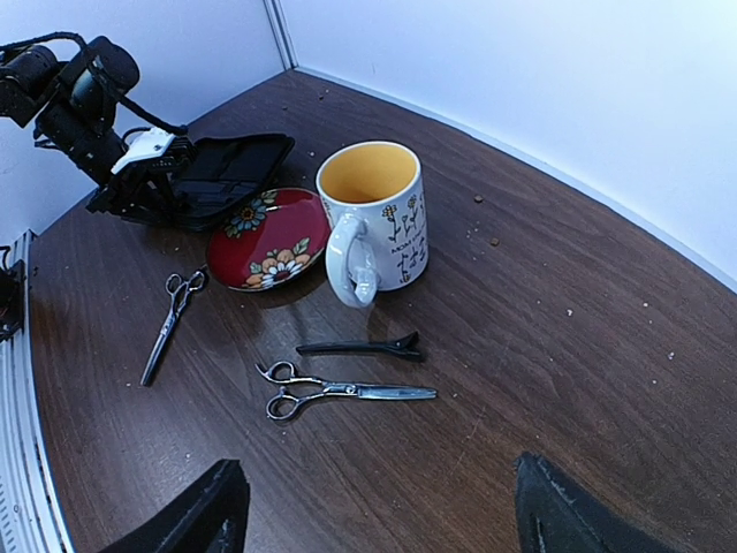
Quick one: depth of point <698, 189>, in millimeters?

315 millimeters.

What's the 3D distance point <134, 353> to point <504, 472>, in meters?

0.402 meters.

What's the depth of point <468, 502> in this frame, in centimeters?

25.5 centimeters.

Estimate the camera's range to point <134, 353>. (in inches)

15.2 inches.

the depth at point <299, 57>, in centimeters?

80.0 centimeters.

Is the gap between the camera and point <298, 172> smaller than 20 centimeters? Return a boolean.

False

